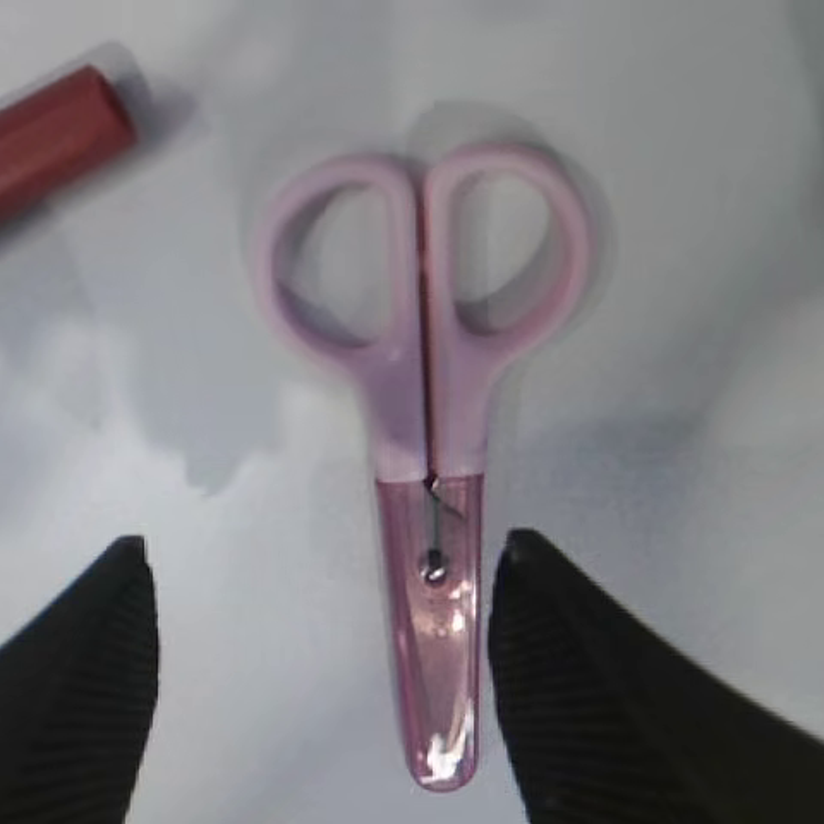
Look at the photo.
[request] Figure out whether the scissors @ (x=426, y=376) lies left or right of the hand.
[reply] right
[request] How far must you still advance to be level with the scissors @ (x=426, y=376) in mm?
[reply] 30 millimeters
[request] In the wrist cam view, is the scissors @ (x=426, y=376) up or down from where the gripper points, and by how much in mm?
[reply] 15 millimeters up
